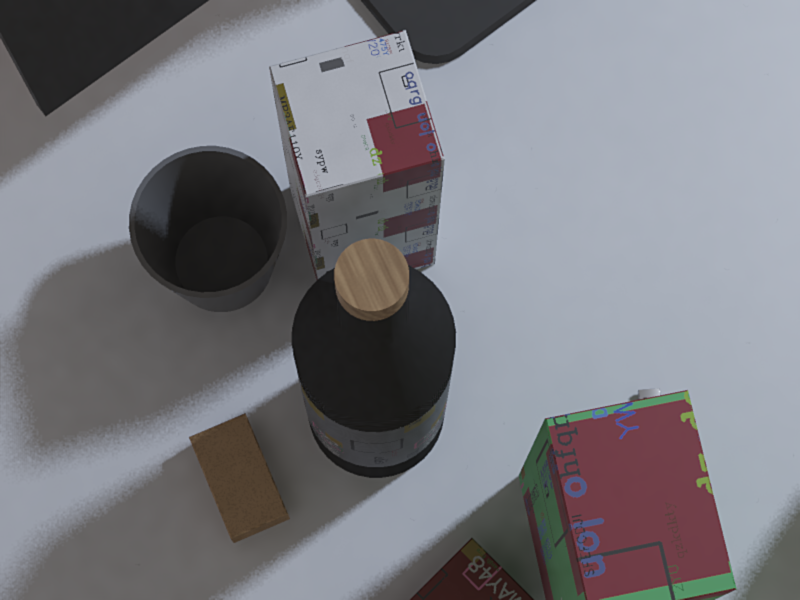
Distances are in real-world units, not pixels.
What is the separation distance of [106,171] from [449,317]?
0.300m

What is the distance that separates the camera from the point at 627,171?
3.511 ft

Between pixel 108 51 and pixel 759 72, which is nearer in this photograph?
pixel 108 51

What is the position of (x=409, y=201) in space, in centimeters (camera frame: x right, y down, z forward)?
(0.5, -4.9, 92.0)

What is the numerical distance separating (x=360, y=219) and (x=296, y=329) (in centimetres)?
9.7

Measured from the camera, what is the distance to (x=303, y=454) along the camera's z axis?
1.030 metres

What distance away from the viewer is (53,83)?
0.948 m

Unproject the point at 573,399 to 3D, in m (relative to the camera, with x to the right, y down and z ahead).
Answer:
(0.097, 0.056, 1.038)

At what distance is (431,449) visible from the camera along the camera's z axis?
1.027 metres

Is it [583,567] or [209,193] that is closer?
[583,567]

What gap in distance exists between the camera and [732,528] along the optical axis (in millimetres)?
1022

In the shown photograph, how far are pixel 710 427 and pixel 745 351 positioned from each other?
0.158 ft

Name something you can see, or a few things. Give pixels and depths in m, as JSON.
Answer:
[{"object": "cup", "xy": [209, 226], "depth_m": 1.057}, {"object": "bottle", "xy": [374, 360], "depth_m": 0.810}]

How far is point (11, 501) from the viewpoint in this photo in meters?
1.023

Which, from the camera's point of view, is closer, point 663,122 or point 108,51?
point 108,51

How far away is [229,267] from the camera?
1.051 metres

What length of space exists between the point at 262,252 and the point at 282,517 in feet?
0.503

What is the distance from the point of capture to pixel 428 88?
1081 millimetres
